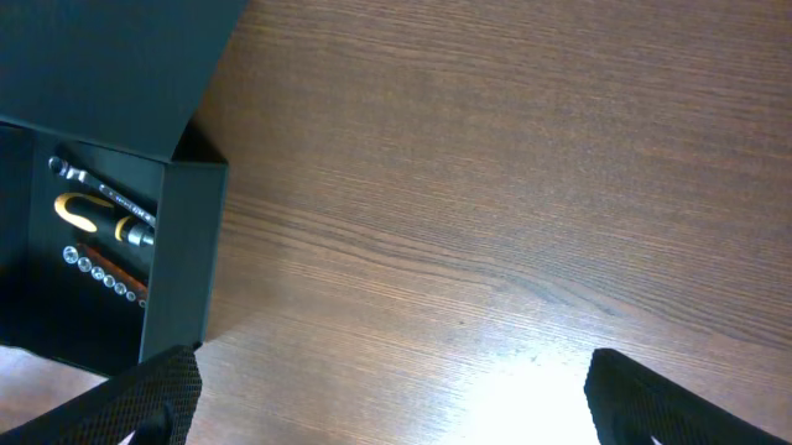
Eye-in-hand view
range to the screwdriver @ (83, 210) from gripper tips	0.381 m
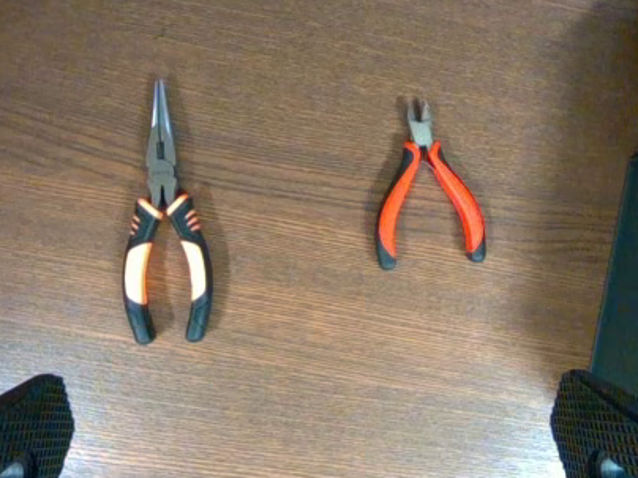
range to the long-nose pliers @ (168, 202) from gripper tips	0.244 m
